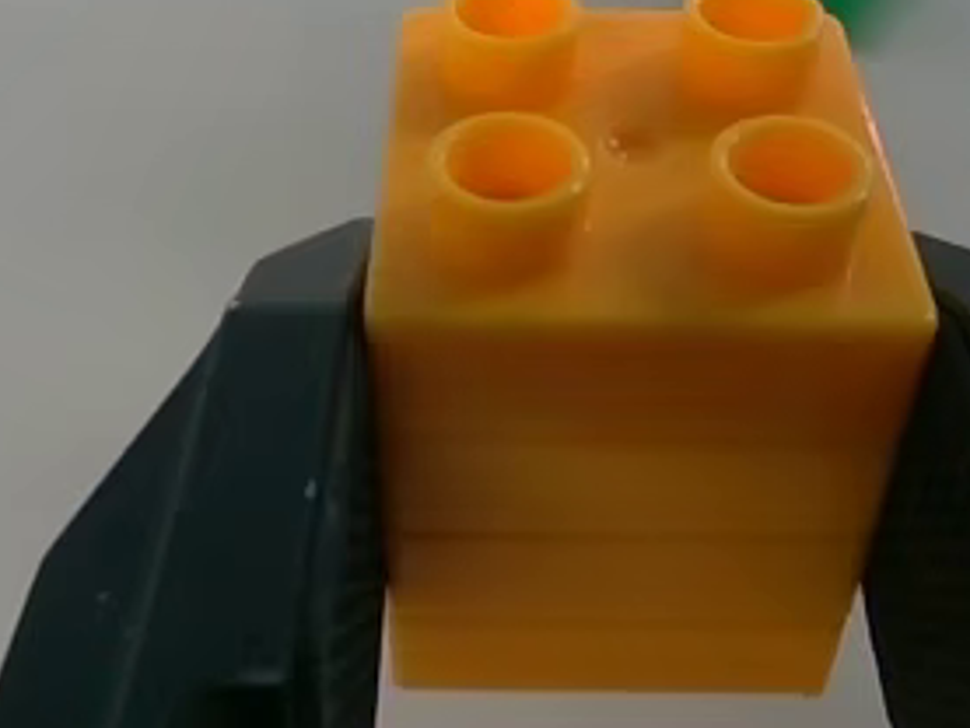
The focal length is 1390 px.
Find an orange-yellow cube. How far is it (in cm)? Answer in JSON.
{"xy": [649, 313], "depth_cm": 7.6}
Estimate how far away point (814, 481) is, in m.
0.083
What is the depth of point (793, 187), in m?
0.082
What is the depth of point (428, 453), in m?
0.082
